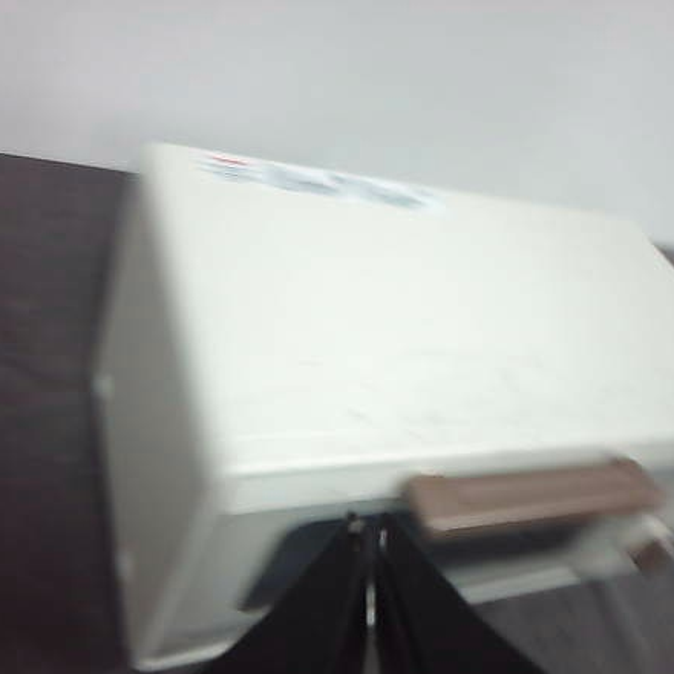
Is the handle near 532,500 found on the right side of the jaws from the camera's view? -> Yes.
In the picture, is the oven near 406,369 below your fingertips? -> No.
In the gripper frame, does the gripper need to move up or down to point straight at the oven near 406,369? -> Down.
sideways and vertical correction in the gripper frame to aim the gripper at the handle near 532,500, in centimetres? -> 6.8cm right / 8.6cm down.
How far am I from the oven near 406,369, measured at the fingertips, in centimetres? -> About 18.8cm.
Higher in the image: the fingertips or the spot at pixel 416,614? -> The fingertips.
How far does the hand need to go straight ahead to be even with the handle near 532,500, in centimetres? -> About 15.4cm.
